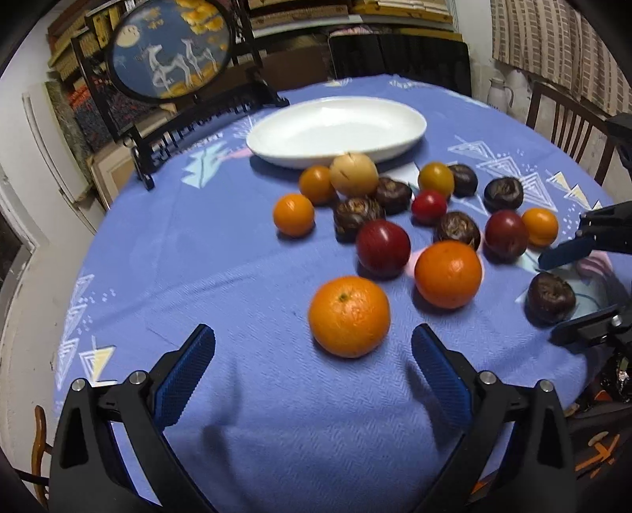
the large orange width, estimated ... 4 cm.
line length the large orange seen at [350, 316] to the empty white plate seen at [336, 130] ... 32 cm.
